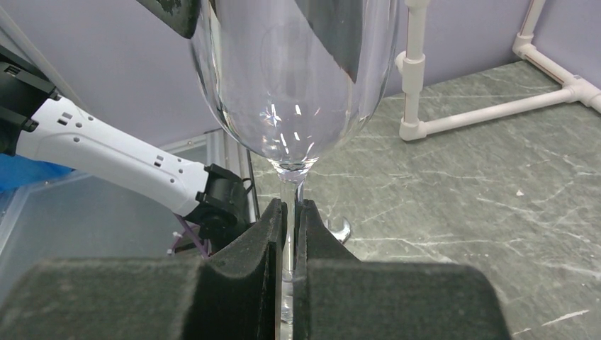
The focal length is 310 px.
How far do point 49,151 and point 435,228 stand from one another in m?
0.524

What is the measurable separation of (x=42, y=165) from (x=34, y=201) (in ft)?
0.268

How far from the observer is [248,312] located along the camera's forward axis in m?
0.061

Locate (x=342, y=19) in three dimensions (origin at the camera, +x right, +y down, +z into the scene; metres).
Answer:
(0.011, -0.043, 0.088)

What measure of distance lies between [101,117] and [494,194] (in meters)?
0.781

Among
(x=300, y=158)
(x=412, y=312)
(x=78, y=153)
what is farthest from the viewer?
(x=78, y=153)

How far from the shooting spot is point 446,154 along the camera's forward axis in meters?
0.583

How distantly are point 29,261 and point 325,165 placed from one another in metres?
0.590

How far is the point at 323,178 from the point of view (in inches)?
23.30

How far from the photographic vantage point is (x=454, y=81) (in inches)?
28.22

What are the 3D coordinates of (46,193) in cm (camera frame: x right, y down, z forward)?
(-58.6, 5.7, 68.6)

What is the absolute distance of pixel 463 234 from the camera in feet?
1.569

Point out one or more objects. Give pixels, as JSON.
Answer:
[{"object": "wine glass", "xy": [290, 85]}]

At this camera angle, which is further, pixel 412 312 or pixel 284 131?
pixel 284 131

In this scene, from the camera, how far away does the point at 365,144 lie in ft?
2.079

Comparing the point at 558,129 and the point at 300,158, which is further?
the point at 558,129

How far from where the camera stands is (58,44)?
0.538 metres

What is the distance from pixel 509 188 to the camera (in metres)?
0.518
